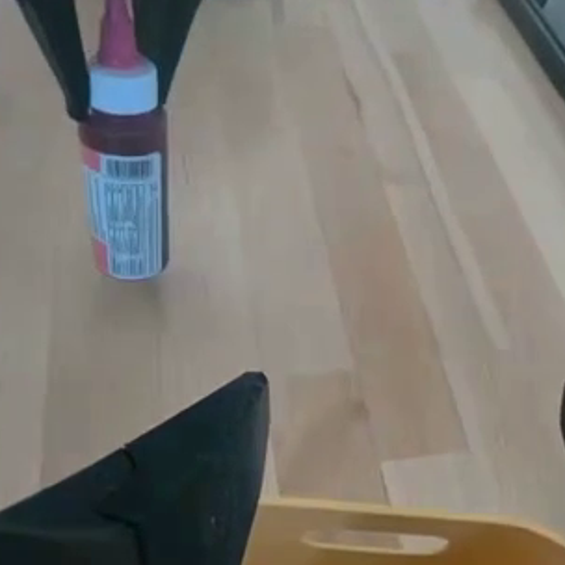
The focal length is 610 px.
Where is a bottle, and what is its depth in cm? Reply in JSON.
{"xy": [121, 132], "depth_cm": 23.6}
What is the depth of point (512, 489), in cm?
28.6
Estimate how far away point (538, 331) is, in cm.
35.1
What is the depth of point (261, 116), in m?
0.406
